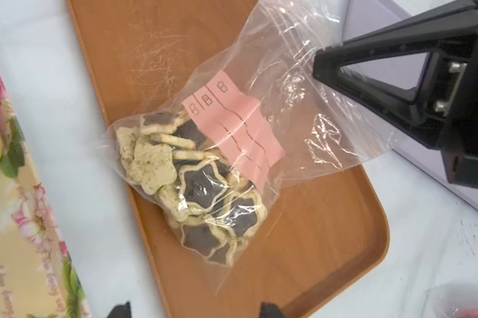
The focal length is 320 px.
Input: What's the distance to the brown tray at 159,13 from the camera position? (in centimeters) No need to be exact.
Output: around 28cm
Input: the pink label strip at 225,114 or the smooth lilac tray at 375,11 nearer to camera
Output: the pink label strip
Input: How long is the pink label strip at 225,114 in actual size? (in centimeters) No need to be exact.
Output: around 6cm
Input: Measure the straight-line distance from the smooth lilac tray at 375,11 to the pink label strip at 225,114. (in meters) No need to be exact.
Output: around 0.36m
